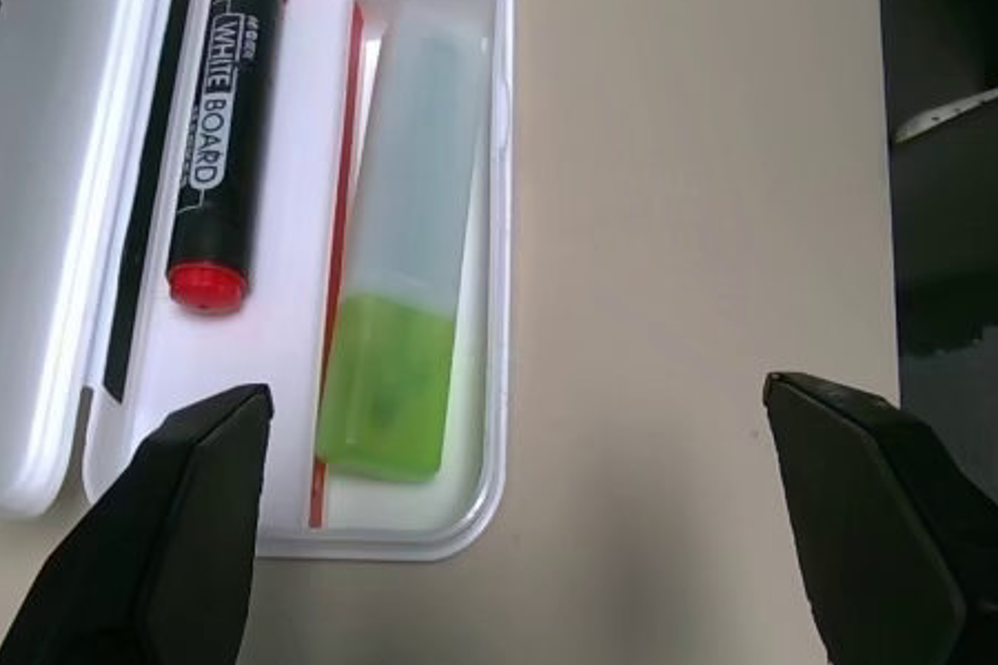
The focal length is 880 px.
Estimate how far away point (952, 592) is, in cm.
7.7
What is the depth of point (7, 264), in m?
0.174
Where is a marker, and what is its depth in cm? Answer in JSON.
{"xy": [209, 264], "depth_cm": 19.1}
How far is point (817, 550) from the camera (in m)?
0.108
